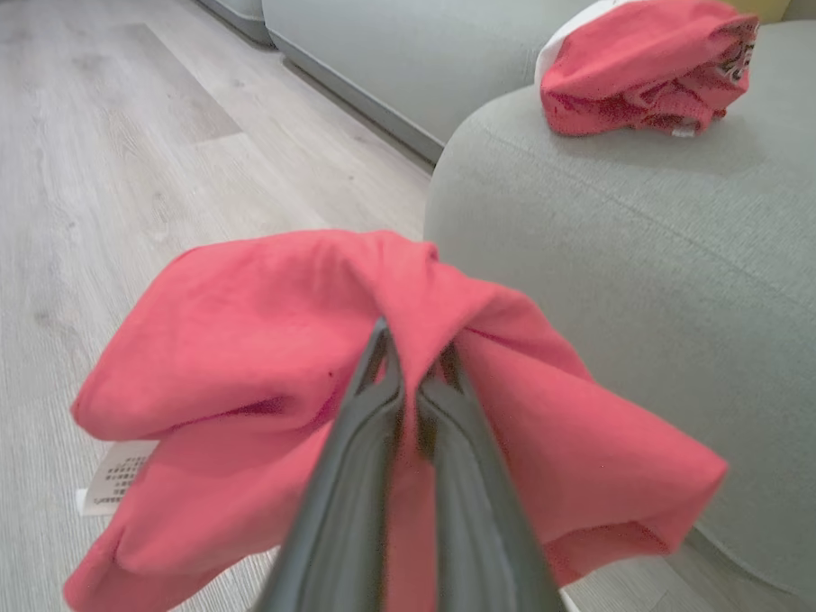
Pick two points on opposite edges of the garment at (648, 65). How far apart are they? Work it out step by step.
Actual size ≈ 17.7 cm
Opposite edges: (538, 64), (748, 66)
Apparent size = √((748 − 538)² + (66 − 64)²) = 210 px
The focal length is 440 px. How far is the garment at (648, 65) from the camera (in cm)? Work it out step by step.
Distance from the camera = focal length × actual size / apparent size = 440 × 17.7 / 210 = 37.1 cm
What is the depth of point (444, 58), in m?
0.82
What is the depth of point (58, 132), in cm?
110.9
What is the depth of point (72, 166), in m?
1.00
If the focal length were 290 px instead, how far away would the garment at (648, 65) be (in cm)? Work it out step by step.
Distance from the camera = focal length × actual size / apparent size = 290 × 17.7 / 210 = 24.4 cm
